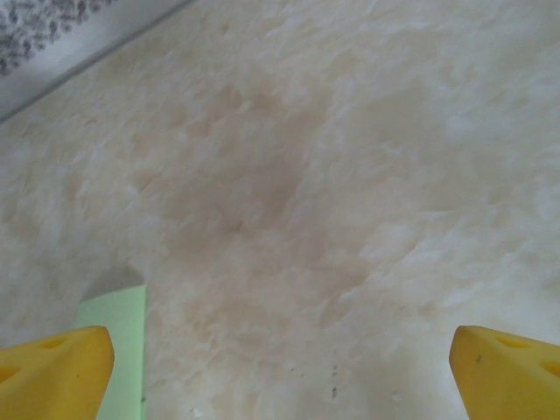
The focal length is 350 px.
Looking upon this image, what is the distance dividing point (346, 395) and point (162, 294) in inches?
7.35

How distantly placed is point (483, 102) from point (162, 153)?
12.39 inches

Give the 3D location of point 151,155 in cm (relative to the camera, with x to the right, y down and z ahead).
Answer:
(-14.8, -6.7, 39.5)

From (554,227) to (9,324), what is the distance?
0.545m

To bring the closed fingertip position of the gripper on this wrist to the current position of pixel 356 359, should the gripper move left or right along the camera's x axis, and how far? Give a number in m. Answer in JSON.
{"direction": "right", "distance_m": 0.051}

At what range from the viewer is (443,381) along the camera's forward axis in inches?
8.20

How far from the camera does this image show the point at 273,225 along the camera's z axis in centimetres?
29.6

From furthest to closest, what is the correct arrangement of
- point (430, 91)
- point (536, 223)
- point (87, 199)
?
point (87, 199), point (430, 91), point (536, 223)

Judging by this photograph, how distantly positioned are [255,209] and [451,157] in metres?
0.163

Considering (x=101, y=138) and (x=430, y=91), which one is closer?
(x=430, y=91)

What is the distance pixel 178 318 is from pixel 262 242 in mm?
104

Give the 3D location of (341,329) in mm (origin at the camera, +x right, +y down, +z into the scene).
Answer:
(44, 82, 244)

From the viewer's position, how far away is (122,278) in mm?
351

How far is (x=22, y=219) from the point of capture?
0.470 meters

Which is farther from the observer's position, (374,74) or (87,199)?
(87,199)

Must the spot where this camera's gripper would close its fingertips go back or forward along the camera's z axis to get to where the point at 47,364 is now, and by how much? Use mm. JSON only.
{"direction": "back", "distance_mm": 23}

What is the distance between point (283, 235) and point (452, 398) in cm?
16.1

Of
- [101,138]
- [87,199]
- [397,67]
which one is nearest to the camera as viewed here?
[397,67]

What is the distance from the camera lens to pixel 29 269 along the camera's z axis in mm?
426

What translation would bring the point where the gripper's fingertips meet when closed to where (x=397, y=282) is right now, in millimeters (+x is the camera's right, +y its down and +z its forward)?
(81, 12, 145)

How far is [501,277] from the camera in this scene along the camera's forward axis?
8.38 inches

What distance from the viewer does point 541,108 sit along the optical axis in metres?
0.235

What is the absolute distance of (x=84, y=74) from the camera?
0.527 metres

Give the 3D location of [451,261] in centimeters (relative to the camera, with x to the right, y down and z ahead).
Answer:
(11.4, 3.2, 22.8)

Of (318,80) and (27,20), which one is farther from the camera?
(27,20)

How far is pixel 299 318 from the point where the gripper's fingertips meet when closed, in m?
0.172

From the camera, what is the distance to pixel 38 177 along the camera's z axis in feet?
1.601
